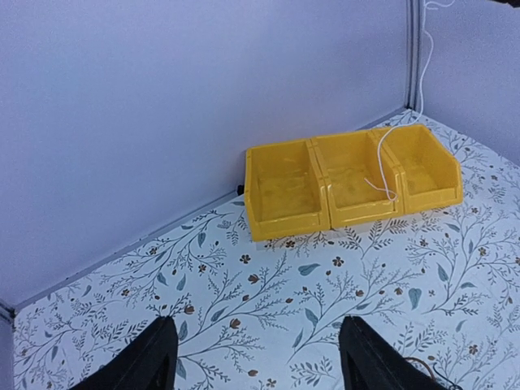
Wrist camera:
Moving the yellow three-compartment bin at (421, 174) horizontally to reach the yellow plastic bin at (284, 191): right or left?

left

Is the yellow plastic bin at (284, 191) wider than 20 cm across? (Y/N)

N

